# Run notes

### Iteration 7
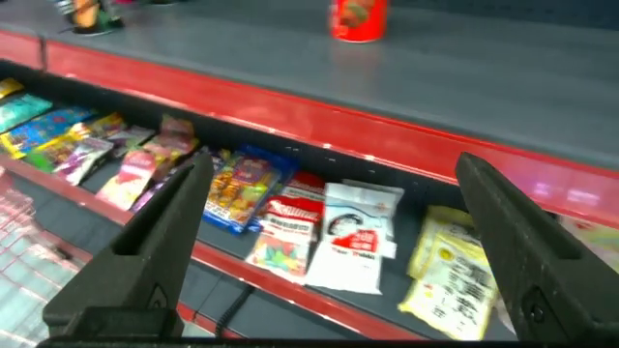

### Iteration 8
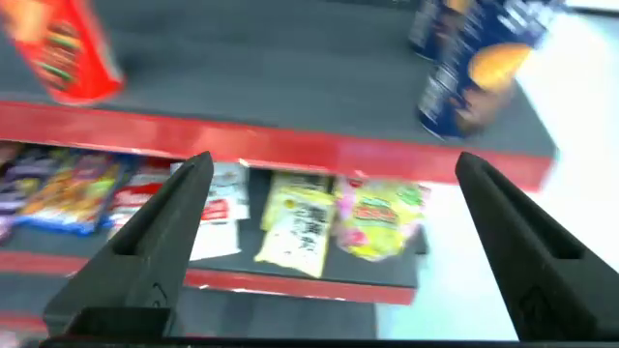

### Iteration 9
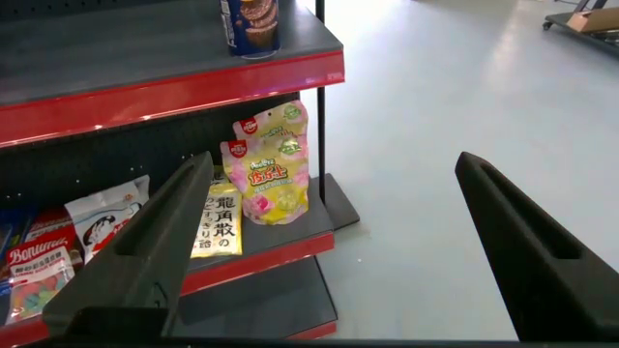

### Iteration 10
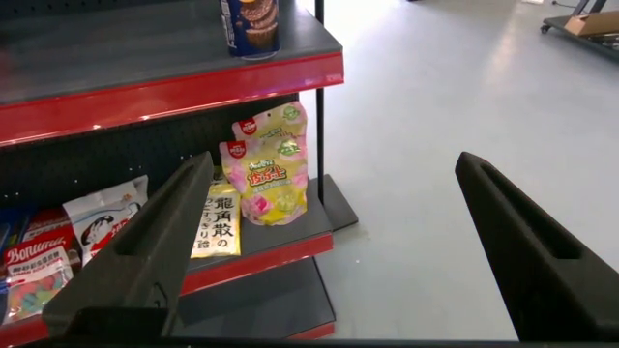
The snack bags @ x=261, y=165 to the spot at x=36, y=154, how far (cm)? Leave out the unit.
49.5
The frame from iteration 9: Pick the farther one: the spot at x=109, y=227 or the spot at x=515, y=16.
spot at x=515, y=16
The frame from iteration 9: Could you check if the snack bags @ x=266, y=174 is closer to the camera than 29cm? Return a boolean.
False
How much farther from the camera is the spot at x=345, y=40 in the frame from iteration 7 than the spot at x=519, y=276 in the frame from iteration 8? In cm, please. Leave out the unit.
30.5
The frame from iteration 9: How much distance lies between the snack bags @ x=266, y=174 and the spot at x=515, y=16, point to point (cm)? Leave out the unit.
313.9
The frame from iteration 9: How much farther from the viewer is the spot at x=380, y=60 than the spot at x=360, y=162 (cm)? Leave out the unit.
62.0
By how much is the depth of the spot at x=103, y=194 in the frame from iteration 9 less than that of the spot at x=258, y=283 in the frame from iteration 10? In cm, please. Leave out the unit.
32.3
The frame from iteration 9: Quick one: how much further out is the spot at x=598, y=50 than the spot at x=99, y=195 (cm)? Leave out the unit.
166.1
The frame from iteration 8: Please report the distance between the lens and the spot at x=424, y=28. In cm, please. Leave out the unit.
38.0
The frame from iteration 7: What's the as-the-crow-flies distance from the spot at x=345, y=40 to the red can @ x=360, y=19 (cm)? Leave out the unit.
3.3
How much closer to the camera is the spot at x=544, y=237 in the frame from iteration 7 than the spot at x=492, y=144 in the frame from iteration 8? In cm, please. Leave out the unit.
22.4
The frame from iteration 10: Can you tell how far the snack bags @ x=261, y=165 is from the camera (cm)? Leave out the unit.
64.1
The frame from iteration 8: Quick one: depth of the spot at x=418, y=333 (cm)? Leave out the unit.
107.3
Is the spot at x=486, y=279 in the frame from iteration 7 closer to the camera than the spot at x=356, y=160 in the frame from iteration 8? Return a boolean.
False
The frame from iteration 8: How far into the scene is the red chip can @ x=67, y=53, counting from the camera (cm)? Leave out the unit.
25.8
